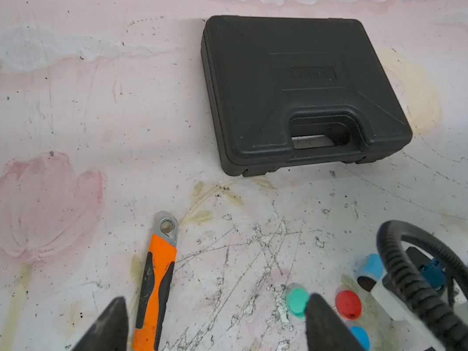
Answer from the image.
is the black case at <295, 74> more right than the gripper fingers yes
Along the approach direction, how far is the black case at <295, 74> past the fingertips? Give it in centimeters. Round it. 29 centimeters
